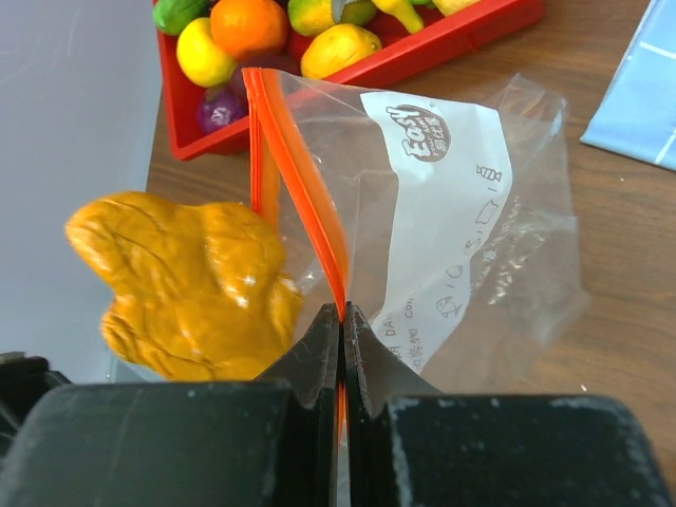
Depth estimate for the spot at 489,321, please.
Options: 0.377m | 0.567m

0.377m

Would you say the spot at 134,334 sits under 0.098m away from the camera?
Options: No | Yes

No

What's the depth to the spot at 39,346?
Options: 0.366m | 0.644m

0.644m

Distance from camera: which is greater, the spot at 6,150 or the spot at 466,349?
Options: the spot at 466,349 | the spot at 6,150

the spot at 6,150

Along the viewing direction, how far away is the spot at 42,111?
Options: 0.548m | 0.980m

0.548m

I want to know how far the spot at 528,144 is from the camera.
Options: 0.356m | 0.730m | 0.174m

0.356m

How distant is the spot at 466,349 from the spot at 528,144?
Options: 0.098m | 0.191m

0.191m

